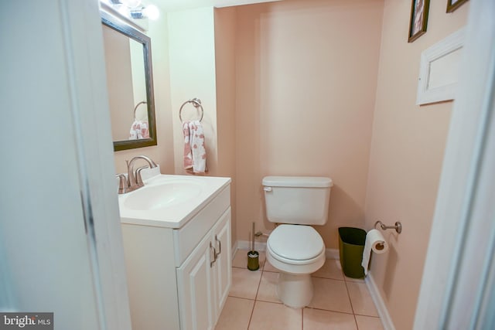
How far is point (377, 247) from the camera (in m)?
1.366
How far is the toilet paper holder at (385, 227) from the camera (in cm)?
127.5
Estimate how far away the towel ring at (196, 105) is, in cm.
156.2
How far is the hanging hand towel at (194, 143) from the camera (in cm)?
152.0
